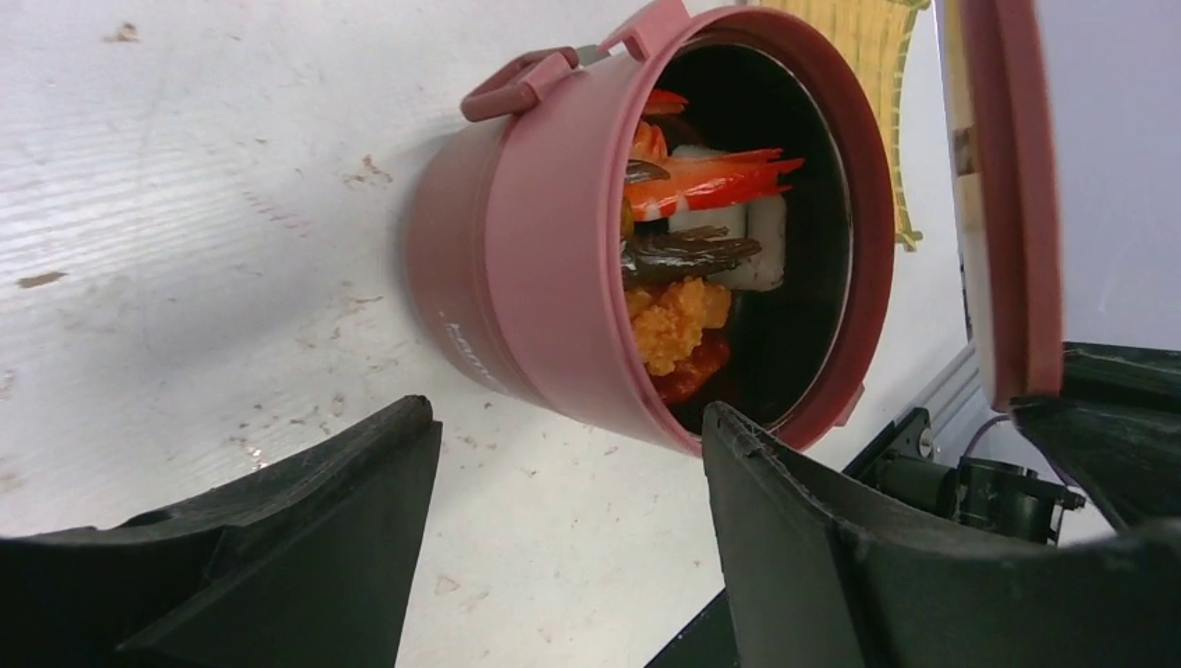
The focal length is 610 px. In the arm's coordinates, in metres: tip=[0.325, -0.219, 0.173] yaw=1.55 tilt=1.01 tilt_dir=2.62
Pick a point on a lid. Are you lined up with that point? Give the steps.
Lid: pixel (995, 66)
Going straight down, the gripper lands at: (364, 363)
Gap right in the image ~ 0.052 m
Gap up in the image ~ 0.074 m
Image right, in the arm's axes = (cos(yaw), sin(yaw)) = (cos(1.55), sin(1.55)) = (0.021, 1.000)
Image up, in the arm's axes = (-sin(yaw), cos(yaw)) = (-1.000, 0.021)
Move = gap right * image right + gap up * image up = 0.052 * (0.021, 1.000) + 0.074 * (-1.000, 0.021) = (-0.073, 0.054) m
Goal = tip + move = (0.325, -0.219) + (-0.073, 0.054) = (0.252, -0.165) m
Distance to move = sqrt((-0.073)**2 + 0.054**2) = 0.091 m
Lined up (within 0.02 m)? 0.091 >= 0.02, so no
